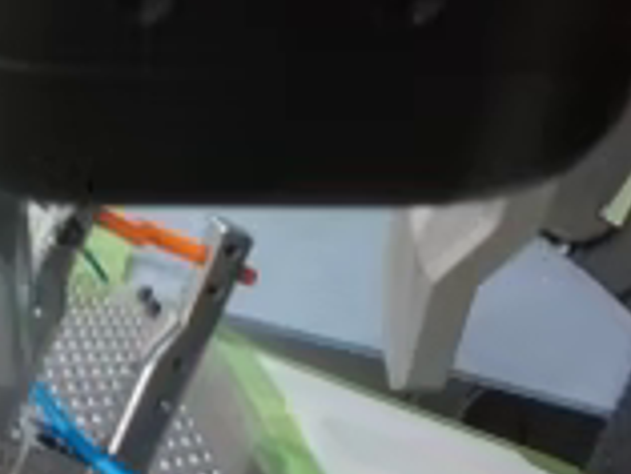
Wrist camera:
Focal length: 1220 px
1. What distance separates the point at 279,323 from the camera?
~91.0 centimetres
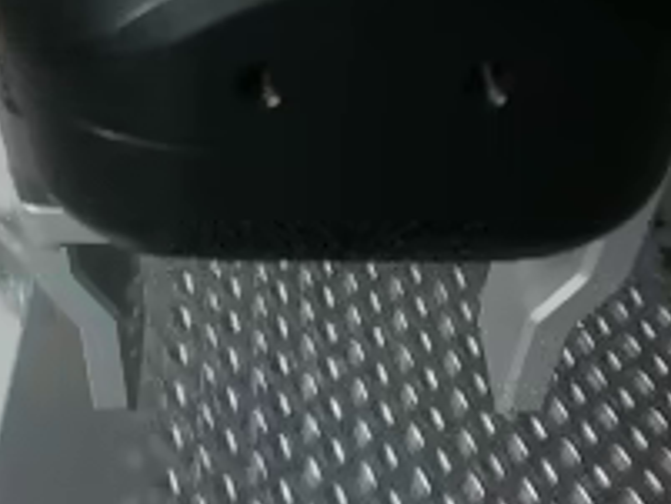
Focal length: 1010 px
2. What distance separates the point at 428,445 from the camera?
~38.3 centimetres
